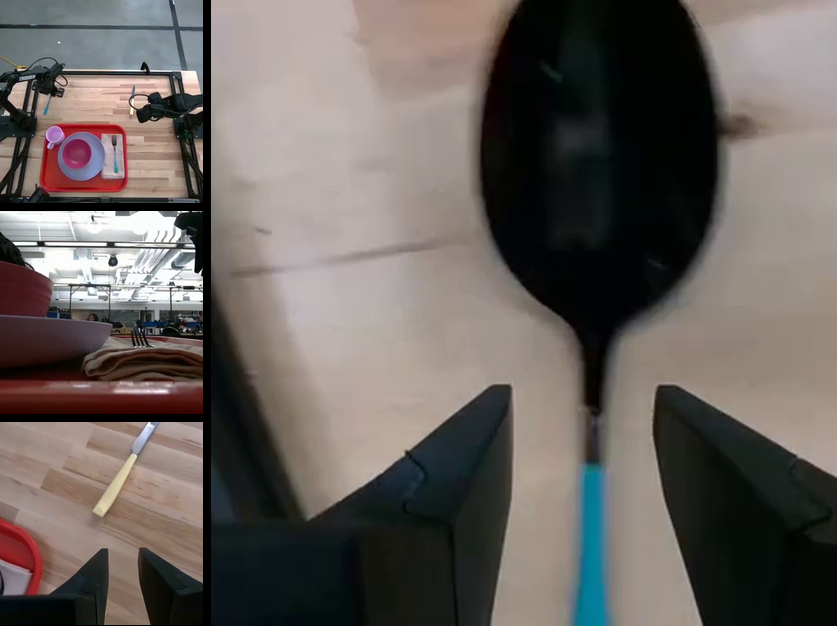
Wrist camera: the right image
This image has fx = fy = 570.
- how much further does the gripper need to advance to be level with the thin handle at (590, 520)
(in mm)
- 15 mm
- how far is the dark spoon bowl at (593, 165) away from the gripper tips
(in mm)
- 48 mm
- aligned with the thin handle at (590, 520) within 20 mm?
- no
